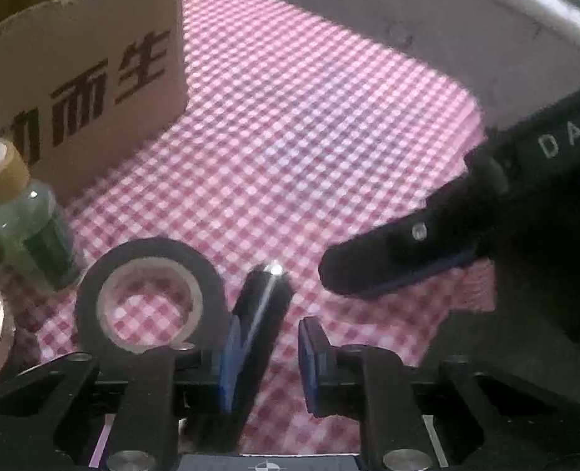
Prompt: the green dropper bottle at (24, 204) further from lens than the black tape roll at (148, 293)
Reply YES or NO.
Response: NO

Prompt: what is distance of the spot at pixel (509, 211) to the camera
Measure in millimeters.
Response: 108 millimeters

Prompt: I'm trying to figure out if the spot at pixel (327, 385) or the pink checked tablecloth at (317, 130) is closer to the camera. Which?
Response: the spot at pixel (327, 385)

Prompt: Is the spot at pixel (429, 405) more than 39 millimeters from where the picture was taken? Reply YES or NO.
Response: YES

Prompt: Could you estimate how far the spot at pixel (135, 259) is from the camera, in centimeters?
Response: 19.4 centimeters

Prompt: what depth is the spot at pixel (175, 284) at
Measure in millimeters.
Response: 197 millimeters

